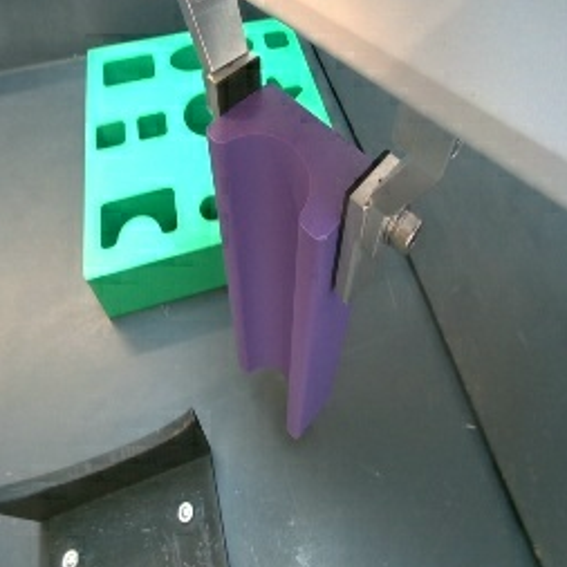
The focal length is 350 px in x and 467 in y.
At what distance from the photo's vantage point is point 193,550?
232 mm

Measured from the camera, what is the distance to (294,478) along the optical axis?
0.260 metres

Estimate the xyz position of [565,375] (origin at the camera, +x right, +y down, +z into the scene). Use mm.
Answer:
(195, 48, 244)

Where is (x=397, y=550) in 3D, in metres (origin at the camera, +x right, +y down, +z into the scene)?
(0.080, 0.141, 0.245)

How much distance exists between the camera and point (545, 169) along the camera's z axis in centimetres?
6.2

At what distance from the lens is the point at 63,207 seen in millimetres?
349

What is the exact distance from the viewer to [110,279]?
0.270 m

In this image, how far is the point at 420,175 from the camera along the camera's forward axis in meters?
0.098

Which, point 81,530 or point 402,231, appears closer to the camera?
point 402,231

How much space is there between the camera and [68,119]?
1.310 feet

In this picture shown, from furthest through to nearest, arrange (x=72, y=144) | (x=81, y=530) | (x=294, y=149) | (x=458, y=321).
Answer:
(x=72, y=144) > (x=458, y=321) > (x=81, y=530) > (x=294, y=149)

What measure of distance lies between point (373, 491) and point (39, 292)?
0.312m

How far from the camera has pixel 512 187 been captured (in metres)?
0.282

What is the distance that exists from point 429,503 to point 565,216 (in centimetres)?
18.5

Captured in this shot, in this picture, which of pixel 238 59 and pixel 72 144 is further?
pixel 72 144

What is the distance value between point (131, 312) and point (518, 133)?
0.304 m

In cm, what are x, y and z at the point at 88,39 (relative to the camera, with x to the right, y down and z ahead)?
(-25.1, -23.6, 44.0)

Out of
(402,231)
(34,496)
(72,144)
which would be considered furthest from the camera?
(72,144)

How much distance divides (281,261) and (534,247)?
21.0cm

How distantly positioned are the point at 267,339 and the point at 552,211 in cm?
22.2

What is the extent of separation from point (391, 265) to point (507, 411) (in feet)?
0.429

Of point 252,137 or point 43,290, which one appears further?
point 43,290

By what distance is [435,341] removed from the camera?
31.0 cm
